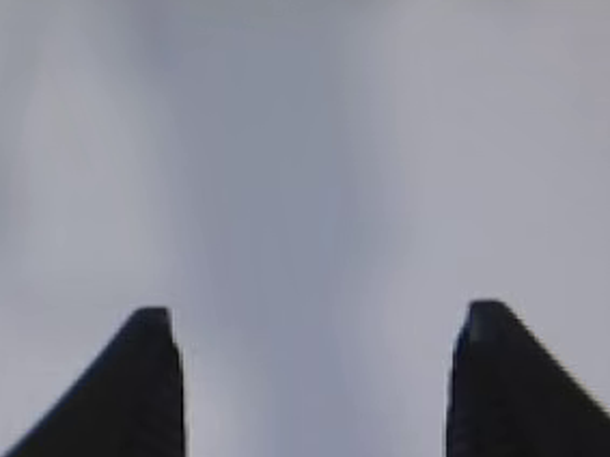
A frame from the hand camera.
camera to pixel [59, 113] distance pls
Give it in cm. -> approximately 36.4 centimetres
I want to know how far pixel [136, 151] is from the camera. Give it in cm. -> approximately 36.7 centimetres
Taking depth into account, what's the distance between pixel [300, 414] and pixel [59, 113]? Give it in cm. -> approximately 13.4 centimetres
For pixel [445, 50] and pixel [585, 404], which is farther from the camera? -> pixel [445, 50]
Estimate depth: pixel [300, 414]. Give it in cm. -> approximately 37.8 centimetres
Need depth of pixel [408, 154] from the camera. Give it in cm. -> approximately 37.7 centimetres
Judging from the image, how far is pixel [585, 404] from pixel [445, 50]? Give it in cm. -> approximately 29.3 centimetres
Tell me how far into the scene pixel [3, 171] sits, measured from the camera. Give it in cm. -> approximately 36.3 centimetres
